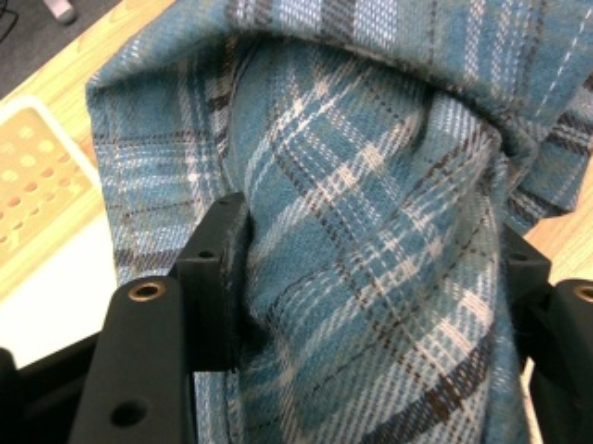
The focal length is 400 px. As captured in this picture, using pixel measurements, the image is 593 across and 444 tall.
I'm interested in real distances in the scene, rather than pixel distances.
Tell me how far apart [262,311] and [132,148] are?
0.069 m

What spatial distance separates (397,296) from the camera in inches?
2.69

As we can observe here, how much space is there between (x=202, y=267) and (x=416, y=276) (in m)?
0.040

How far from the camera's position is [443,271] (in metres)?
0.071

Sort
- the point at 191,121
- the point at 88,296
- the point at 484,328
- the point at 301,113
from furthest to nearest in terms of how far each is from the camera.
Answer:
1. the point at 88,296
2. the point at 191,121
3. the point at 301,113
4. the point at 484,328

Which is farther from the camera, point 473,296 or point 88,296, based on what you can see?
point 88,296

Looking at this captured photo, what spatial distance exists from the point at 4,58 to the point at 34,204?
1759 millimetres

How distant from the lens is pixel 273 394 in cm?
7.8

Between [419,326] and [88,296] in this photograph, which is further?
[88,296]

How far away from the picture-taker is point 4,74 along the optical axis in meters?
1.592

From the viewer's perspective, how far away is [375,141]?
8.0 cm

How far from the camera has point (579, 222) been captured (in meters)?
0.248

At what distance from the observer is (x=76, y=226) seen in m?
0.308

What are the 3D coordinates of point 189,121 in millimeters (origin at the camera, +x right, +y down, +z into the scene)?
(-31, -29, 118)

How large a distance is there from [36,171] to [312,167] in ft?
0.909

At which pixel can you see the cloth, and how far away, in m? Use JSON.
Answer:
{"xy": [364, 206], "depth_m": 0.076}

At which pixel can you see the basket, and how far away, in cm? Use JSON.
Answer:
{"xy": [0, 176], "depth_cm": 27.6}

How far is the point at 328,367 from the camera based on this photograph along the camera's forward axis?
7.0 centimetres

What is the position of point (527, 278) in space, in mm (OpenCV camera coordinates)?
(46, 11, 79)
